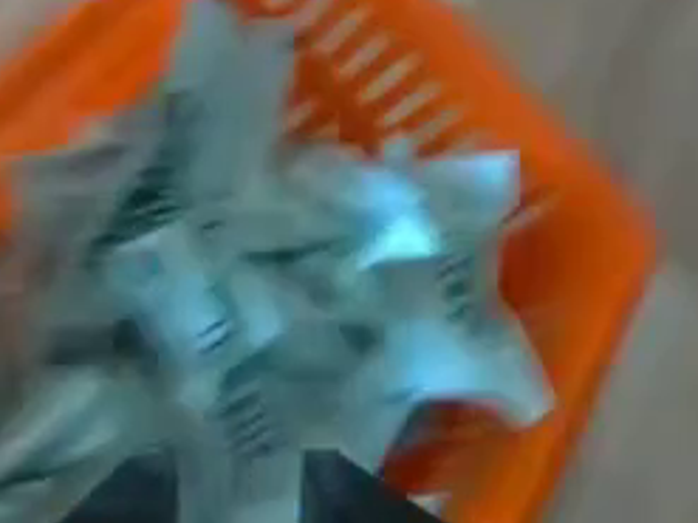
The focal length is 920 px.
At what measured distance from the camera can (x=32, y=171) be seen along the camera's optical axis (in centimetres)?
16.8

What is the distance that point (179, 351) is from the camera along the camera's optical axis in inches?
6.38

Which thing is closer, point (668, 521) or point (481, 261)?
point (481, 261)

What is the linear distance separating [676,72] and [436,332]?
0.695ft

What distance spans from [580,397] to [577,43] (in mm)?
177

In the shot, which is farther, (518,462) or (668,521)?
(668,521)

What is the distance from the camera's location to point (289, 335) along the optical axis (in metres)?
0.173

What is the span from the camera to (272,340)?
0.171 m

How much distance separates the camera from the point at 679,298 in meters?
0.317

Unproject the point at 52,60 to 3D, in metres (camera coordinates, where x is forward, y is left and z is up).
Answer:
(0.169, 0.056, 0.038)

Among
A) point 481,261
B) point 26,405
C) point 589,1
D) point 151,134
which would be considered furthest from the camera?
point 589,1

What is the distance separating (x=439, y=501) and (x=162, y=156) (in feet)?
0.290

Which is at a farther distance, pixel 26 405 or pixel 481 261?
pixel 481 261

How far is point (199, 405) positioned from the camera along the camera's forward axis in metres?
0.162

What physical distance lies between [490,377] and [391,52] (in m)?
0.075

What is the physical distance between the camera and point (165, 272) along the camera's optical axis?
16.3 cm

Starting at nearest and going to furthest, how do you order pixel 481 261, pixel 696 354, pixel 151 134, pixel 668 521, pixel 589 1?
pixel 151 134
pixel 481 261
pixel 668 521
pixel 696 354
pixel 589 1

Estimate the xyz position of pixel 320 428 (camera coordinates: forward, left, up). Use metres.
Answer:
(0.176, 0.006, -0.032)

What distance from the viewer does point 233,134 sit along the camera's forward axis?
19.1cm

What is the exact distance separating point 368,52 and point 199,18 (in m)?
0.041

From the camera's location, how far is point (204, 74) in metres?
0.188

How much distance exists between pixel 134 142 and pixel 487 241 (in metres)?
0.085

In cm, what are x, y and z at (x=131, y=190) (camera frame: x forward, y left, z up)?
(17.0, 4.1, 1.3)
